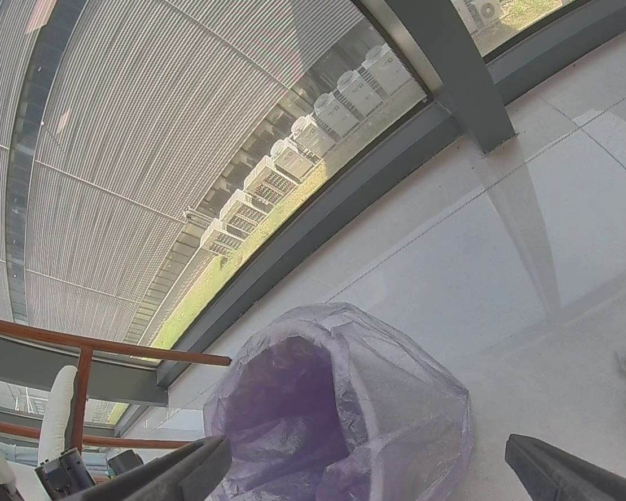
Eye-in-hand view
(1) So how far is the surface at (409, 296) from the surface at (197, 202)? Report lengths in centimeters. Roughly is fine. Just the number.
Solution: 49
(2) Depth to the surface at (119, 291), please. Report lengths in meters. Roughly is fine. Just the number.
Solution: 0.83
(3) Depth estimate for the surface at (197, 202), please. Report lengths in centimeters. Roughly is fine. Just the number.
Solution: 65
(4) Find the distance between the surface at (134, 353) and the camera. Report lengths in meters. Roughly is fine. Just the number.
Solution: 0.62
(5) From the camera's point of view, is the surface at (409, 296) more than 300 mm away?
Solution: Yes
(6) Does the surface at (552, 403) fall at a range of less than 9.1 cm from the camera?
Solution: No
